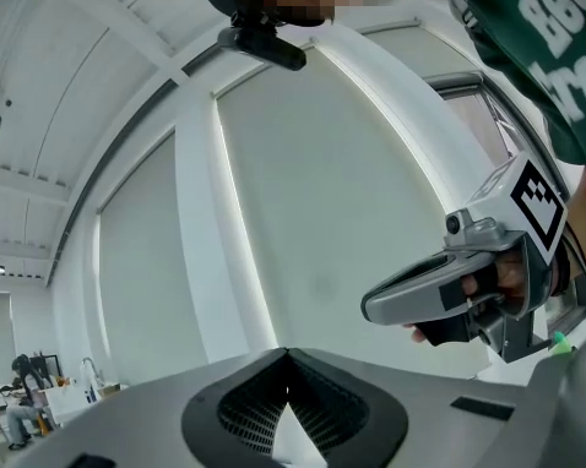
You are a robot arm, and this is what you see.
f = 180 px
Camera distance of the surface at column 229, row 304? ~566 mm
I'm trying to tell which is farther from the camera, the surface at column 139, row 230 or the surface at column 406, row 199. The surface at column 139, row 230
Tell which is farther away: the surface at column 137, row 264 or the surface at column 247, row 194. The surface at column 137, row 264
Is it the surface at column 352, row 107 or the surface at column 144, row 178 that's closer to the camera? The surface at column 352, row 107
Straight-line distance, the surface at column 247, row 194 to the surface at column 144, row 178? ~1045 mm
